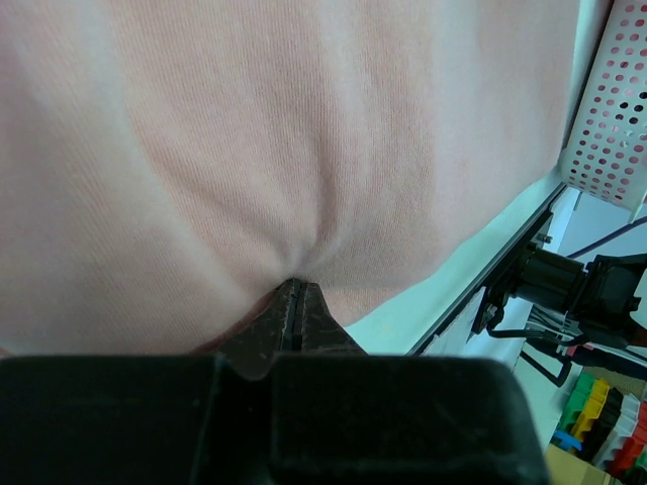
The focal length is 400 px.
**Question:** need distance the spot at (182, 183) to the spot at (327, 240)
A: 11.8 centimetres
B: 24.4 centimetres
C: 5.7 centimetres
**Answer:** C: 5.7 centimetres

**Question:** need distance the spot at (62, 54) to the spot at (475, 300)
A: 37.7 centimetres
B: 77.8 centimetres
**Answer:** A: 37.7 centimetres

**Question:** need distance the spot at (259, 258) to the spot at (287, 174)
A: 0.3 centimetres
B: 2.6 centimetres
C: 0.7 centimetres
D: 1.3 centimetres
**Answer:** B: 2.6 centimetres

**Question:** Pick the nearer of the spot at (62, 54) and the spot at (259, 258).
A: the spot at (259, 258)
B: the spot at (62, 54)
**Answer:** B: the spot at (62, 54)

